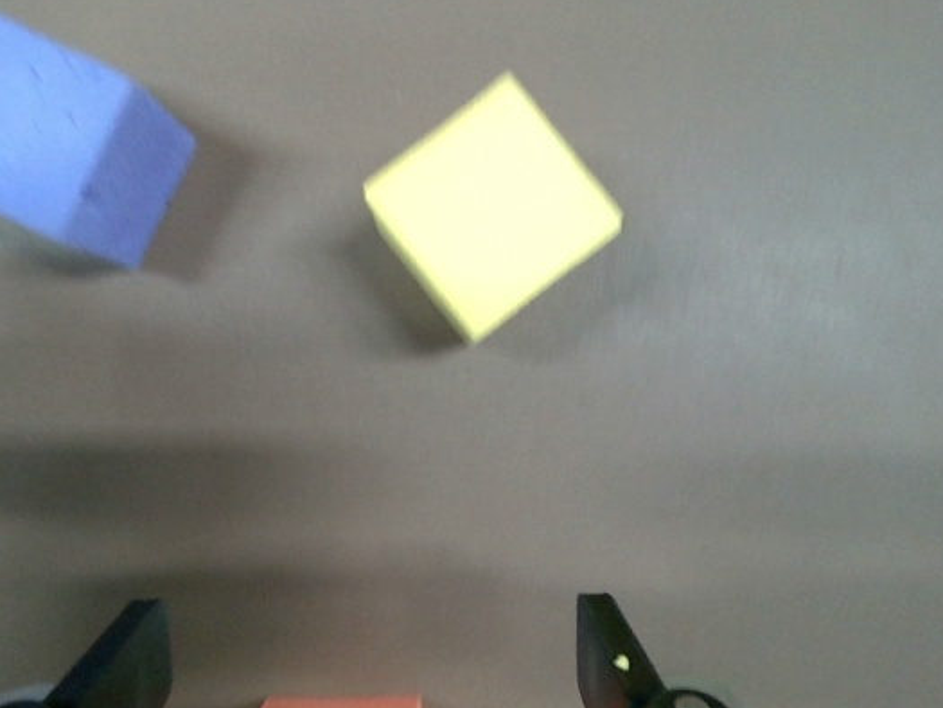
(1) Would a 40 mm advance of the TCP along its approach vector fall short of the yellow block @ column 491, row 209? Answer yes or no.
Solution: Yes.
(2) how far up or down should you move the gripper, in its own frame, to line up on the purple block @ column 31, row 128 in mm?
Solution: up by 125
(3) How far is the purple block @ column 31, row 128 laterally from where the fingertips are in mm?
Solution: left by 116
(4) Which direction and how far sideways to align the fingertips with the yellow block @ column 491, row 209 in mm?
Solution: right by 33
(5) How much farther forward along the approach axis is the purple block @ column 31, row 128 than the fingertips in mm?
Solution: 77
(6) Up-down offset from the TCP line to the yellow block @ column 491, row 209, per the wrist camera in mm?
Solution: up by 97
